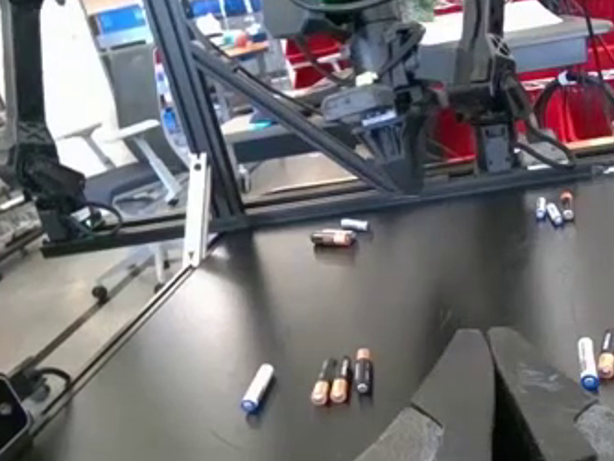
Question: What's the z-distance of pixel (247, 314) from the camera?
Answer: 55.8 cm

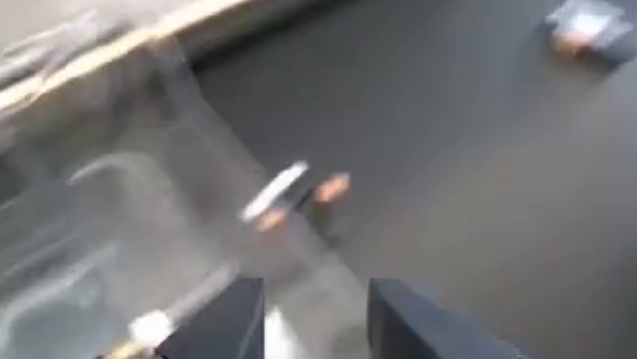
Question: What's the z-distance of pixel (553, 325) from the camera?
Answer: 38.2 cm

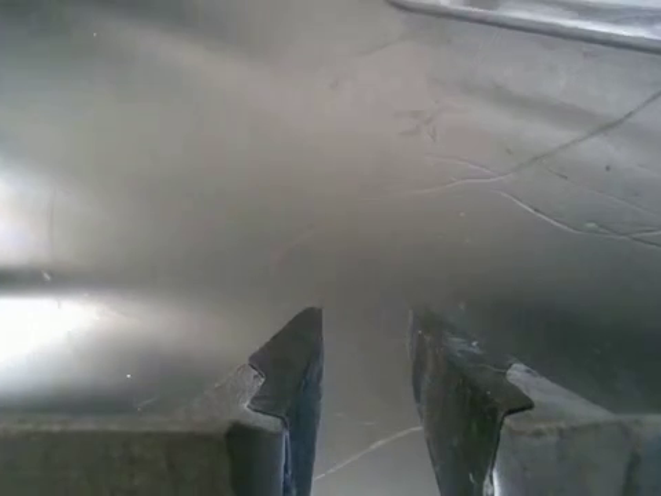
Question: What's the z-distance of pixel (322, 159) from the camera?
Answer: 17.4 cm

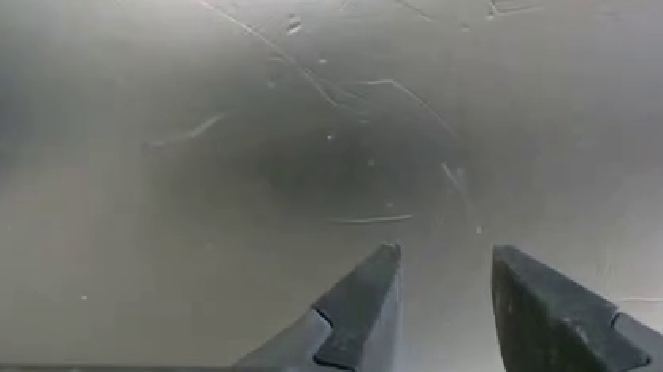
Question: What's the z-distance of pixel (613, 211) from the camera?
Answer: 18.6 cm

